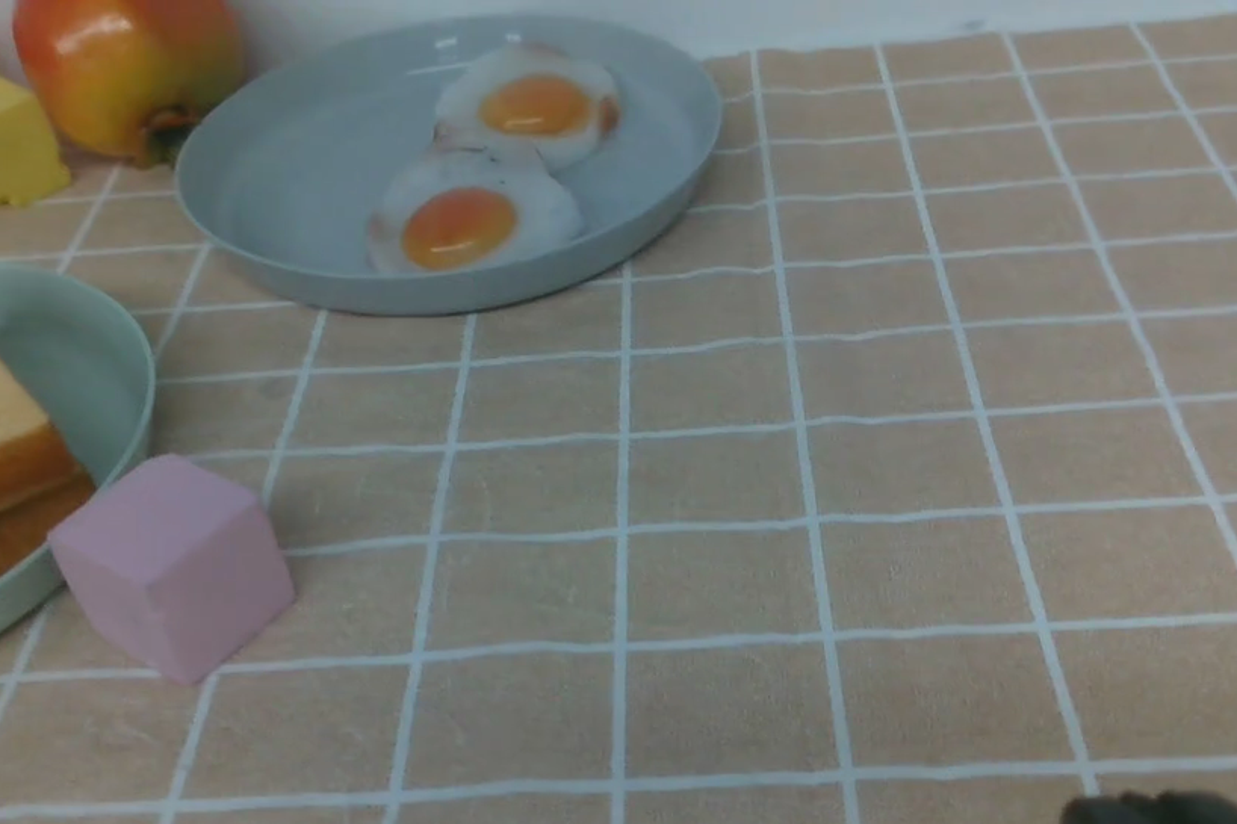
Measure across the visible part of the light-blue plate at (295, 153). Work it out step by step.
Real span ~ 18.3 cm
Edge pixels: (184, 204), (718, 128)
Span in pixels = sqrt((718 - 184)**2 + (204 - 128)**2) = 539 px
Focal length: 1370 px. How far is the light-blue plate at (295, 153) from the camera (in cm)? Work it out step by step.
Depth = focal length * real span / span in pixels = 1370 * 18.3 / 539 = 46.5 cm
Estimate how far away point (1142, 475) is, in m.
0.343
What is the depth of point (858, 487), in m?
0.349
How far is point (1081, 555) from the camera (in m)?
0.325
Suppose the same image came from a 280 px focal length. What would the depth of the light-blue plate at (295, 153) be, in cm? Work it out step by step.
Depth = focal length * real span / span in pixels = 280 * 18.3 / 539 = 9.5 cm
